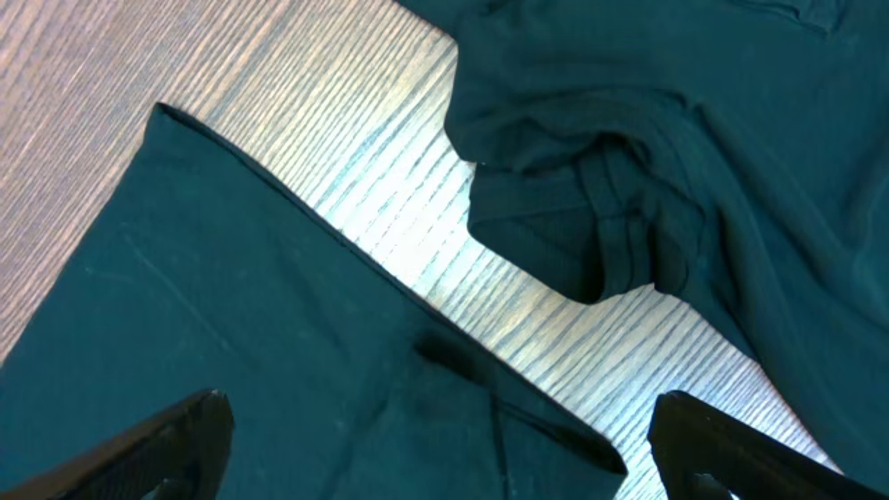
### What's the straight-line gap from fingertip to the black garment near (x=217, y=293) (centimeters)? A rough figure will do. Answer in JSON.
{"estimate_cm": 21}

